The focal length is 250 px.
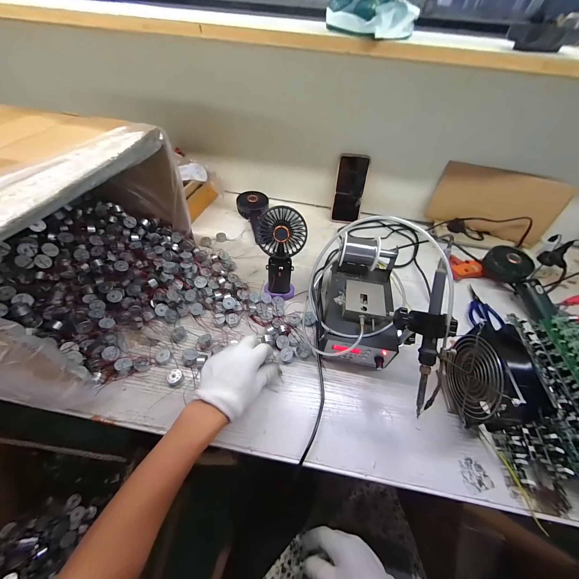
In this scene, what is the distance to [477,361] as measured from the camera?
350 millimetres

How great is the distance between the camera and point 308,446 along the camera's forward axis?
34.1 centimetres

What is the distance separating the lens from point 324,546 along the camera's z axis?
361 millimetres

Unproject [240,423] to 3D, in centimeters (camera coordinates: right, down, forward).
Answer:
(-7.2, 19.7, 36.2)

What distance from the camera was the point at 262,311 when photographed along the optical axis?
479mm

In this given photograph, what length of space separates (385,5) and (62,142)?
497 mm

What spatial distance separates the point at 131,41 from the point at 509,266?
1.019m

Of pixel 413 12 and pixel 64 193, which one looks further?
pixel 413 12

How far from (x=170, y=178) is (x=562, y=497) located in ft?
2.512

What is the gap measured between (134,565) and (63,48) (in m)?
0.917

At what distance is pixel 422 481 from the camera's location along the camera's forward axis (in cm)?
33.0

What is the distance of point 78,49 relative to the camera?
0.555m

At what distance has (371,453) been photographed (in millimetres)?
349

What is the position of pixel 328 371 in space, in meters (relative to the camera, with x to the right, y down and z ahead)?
(0.066, 0.140, 0.419)

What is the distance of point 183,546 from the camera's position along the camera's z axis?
0.679 metres

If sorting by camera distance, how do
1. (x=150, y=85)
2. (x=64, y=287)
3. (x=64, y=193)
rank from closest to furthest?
(x=64, y=193) < (x=64, y=287) < (x=150, y=85)

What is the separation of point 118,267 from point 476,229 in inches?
33.23

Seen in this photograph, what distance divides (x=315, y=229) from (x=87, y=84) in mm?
657

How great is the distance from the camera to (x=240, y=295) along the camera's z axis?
0.488m

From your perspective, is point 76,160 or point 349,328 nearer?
point 76,160

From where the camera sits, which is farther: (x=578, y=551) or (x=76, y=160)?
(x=578, y=551)

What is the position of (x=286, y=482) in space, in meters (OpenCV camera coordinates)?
(-0.007, 0.453, 0.577)

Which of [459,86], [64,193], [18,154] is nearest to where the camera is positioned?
[64,193]
